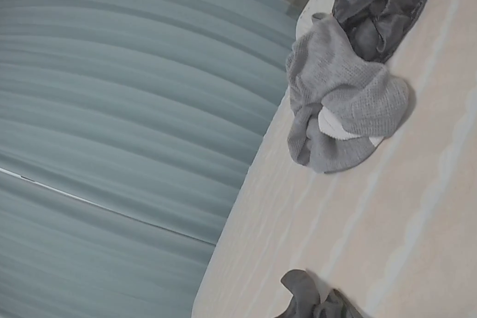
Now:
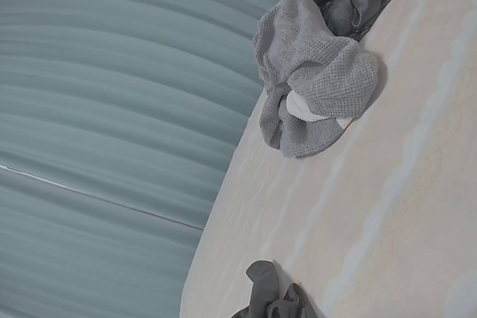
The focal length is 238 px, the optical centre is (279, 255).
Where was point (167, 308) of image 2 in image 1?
out of view
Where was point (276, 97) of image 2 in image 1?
[305, 117]
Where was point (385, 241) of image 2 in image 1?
[426, 244]
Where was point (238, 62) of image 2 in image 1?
[253, 82]
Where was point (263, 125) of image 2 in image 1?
[291, 142]
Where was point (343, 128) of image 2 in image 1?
[375, 146]
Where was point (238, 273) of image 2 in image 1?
[263, 284]
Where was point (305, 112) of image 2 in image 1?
[338, 131]
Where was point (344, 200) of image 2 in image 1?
[382, 210]
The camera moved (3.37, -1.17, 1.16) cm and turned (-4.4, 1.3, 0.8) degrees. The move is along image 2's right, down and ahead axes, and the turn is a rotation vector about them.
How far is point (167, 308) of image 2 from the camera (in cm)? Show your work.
Same point in image 1: out of view, so can't triangulate
Estimated depth ≈ 193.6 cm
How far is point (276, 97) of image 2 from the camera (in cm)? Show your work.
Same point in image 1: (305, 117)
Lens distortion: too large to triangulate
Estimated depth ≈ 29.4 cm
